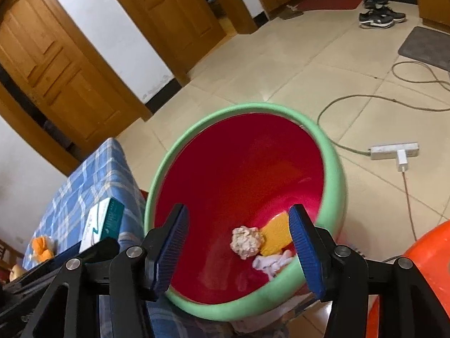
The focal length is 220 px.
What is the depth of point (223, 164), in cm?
33.6
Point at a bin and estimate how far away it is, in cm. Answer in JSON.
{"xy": [246, 193], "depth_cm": 38.8}
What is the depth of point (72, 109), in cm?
163.5
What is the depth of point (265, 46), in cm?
165.8
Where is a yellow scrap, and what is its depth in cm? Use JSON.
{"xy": [276, 234], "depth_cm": 38.7}
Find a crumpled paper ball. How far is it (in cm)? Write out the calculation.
Position in the image: (246, 242)
Edges: (231, 241), (261, 245)
Span in the image = √((261 - 231)² + (245 - 241)²) = 30 px
Real span ≈ 5.4 cm
Depth = focal length · real span / span in the image = 220 · 5.4 / 30 = 39.6 cm
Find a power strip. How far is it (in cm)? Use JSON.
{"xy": [392, 151], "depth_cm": 62.1}
